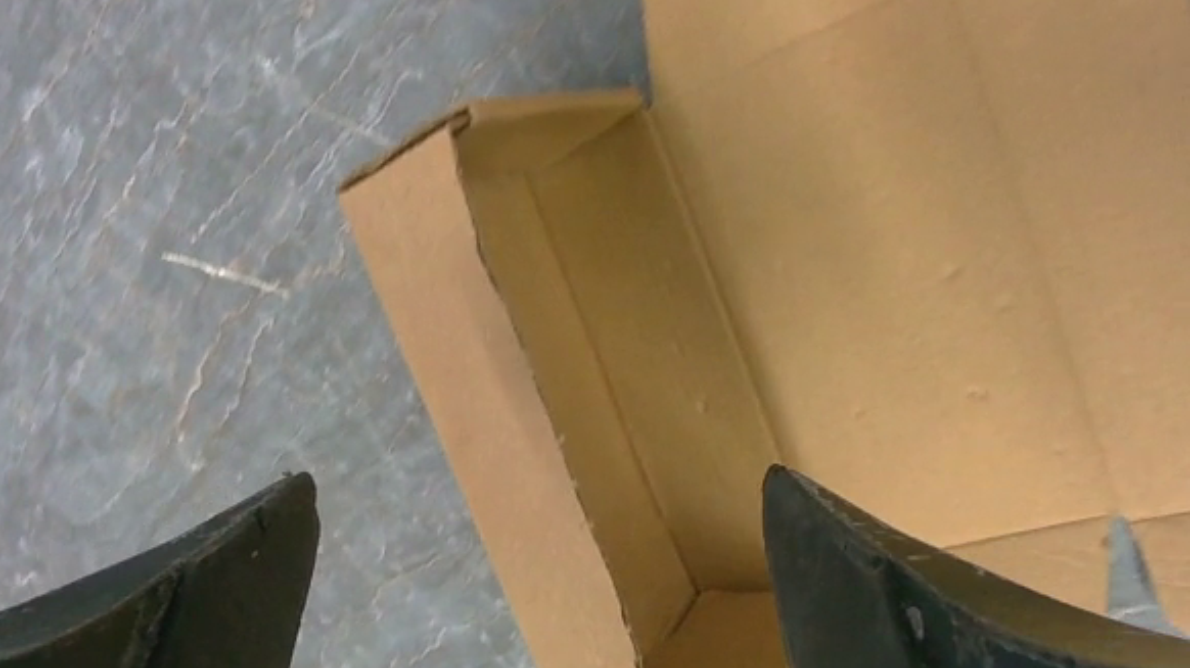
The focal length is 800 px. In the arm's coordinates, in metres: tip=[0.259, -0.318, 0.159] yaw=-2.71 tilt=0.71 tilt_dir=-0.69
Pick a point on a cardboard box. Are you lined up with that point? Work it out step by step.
Cardboard box: at (878, 256)
Spot straight below the gripper: (686, 354)
Offset right in the image ≈ 0.059 m
Offset up in the image ≈ 0.035 m
Image right, in the arm's axes = (cos(yaw), sin(yaw)) = (cos(-2.71), sin(-2.71)) = (-0.908, -0.418)
Image up, in the arm's axes = (-sin(yaw), cos(yaw)) = (0.418, -0.908)
Move = offset right · image right + offset up · image up = 0.059 · (-0.908, -0.418) + 0.035 · (0.418, -0.908) = (-0.039, -0.056) m
Goal = tip + move = (0.259, -0.318) + (-0.039, -0.056) = (0.220, -0.374) m
Distance to move = √((-0.039)² + (-0.056)²) = 0.068 m
Lined up (within 0.02 m)? 0.068 ≥ 0.02, so no
